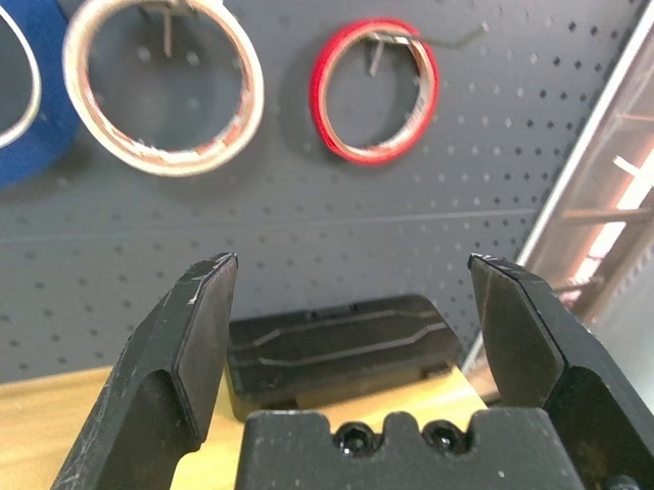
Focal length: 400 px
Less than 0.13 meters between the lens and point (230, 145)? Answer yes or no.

no

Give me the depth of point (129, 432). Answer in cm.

Roughly 6.7 centimeters.

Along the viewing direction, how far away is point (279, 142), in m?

About 0.269 meters.

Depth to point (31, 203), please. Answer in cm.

I'd estimate 23.2 centimeters.

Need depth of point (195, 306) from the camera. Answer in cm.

Approximately 9.2 centimeters.

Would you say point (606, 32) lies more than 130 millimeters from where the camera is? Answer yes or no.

yes

